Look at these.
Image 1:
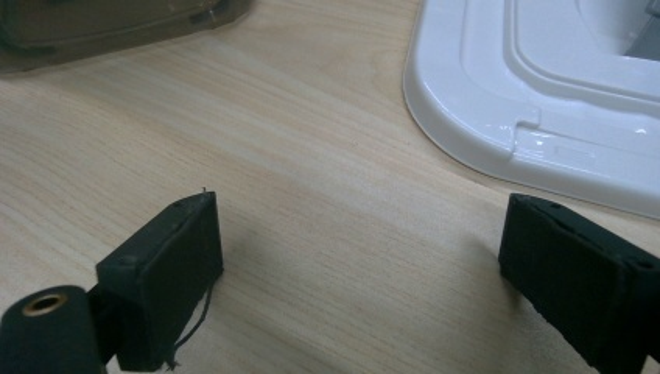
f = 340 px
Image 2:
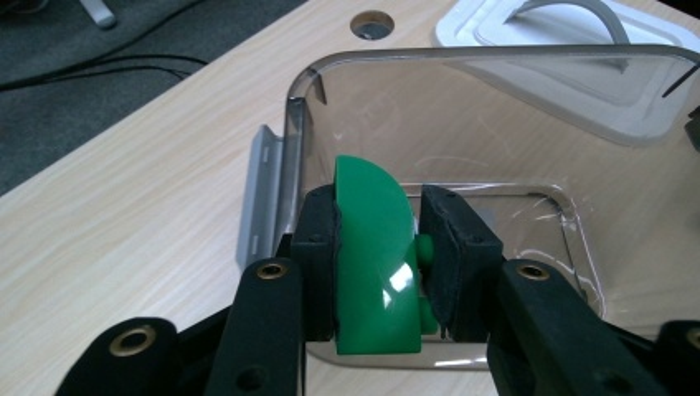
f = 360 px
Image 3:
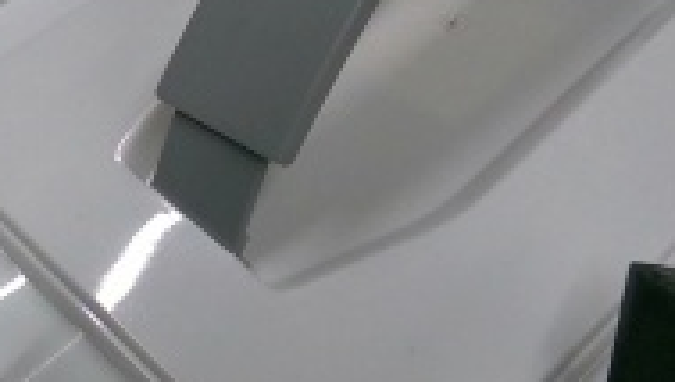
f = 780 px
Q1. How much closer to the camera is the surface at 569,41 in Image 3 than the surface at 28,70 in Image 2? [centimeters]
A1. 107.0 centimeters

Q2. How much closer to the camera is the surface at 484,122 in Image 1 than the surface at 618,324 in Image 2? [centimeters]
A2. 14.6 centimeters

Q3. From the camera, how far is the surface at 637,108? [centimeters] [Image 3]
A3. 18.4 centimeters

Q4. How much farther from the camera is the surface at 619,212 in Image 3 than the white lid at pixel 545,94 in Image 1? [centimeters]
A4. 3.6 centimeters

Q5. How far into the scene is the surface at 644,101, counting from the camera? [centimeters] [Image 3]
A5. 18.6 centimeters

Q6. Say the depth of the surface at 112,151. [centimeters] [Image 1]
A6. 12.1 centimeters

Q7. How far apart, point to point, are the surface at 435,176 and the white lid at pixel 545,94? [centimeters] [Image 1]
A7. 5.4 centimeters

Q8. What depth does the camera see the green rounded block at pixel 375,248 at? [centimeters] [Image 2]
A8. 9.4 centimeters

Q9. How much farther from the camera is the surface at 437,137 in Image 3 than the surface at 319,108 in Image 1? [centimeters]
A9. 4.3 centimeters

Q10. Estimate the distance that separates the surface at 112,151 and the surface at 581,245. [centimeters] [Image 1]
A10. 14.0 centimeters

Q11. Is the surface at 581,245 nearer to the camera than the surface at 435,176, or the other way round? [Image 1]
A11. The surface at 581,245

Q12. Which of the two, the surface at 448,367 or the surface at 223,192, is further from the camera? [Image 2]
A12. The surface at 223,192

